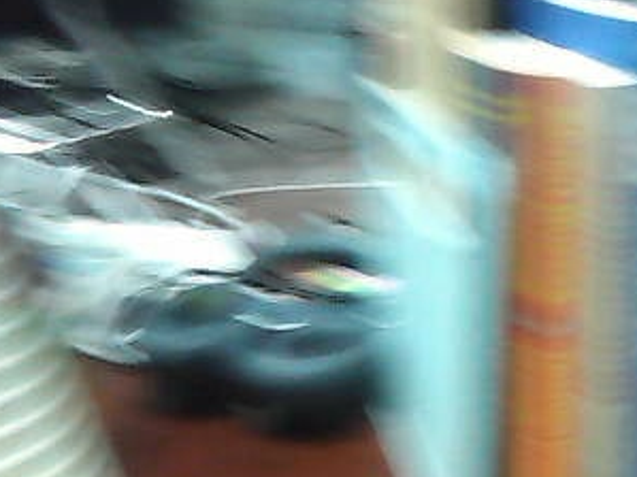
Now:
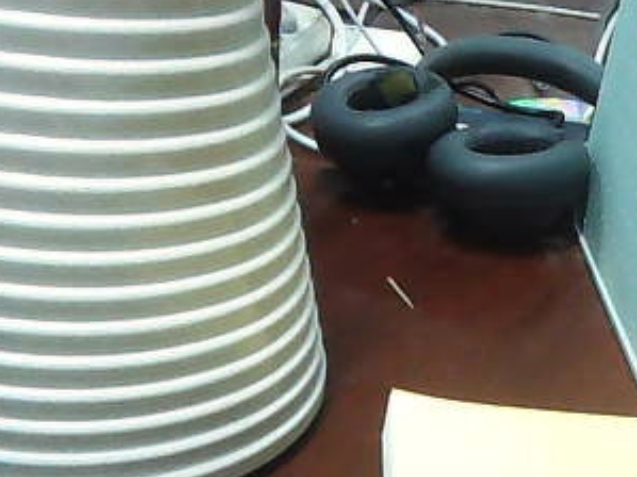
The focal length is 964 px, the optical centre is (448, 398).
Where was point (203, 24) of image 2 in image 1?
out of view
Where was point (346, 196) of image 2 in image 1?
[178, 412]
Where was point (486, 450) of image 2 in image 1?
out of view
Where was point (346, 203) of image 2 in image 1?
[178, 419]
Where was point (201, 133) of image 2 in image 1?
out of view
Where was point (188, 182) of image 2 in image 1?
out of view
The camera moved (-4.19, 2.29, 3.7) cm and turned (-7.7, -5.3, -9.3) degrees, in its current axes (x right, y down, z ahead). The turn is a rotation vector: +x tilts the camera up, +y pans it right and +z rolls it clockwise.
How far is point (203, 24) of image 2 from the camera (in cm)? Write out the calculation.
Match in image 1: out of view, so can't triangulate
Depth by eye ≈ 26.6 cm
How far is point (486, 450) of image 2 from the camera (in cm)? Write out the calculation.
Match in image 1: out of view, so can't triangulate
Depth by eye ≈ 33.0 cm
